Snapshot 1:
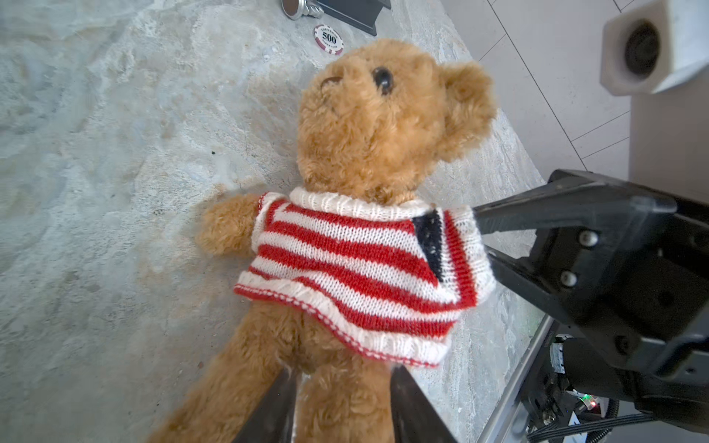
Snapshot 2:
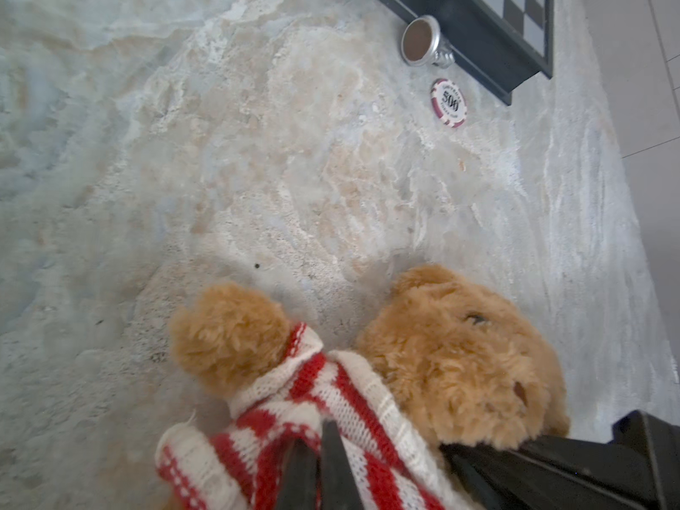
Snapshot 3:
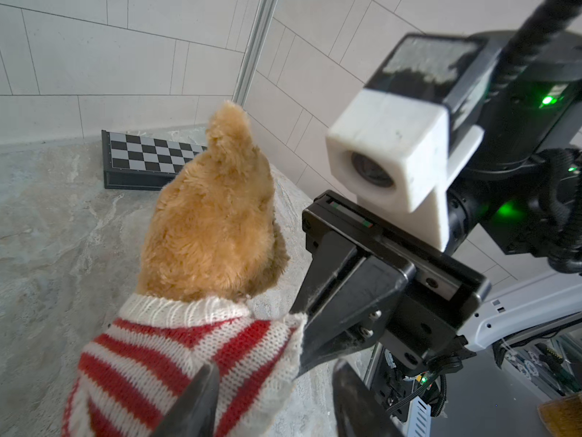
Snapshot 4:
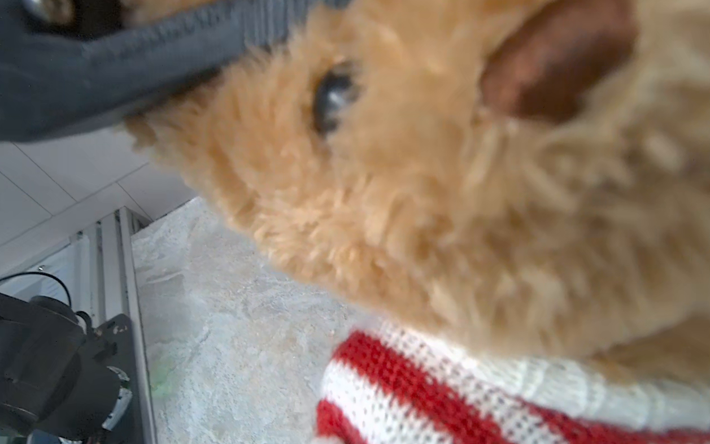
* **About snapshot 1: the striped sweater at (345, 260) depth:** 13.5 centimetres
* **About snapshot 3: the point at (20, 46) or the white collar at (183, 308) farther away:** the point at (20, 46)
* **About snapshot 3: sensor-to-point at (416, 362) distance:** 14.9 centimetres
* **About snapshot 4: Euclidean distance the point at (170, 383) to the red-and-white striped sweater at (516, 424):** 40.6 centimetres
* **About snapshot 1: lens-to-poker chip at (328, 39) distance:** 31.7 centimetres
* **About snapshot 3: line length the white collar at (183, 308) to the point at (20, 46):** 54.9 centimetres
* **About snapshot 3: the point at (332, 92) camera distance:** 70.9 centimetres
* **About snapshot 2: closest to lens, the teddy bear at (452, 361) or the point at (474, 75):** the teddy bear at (452, 361)
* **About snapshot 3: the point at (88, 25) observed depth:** 43.2 centimetres
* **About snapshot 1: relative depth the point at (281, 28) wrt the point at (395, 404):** 21.0 centimetres
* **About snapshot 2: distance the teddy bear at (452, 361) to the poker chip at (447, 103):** 21.7 centimetres
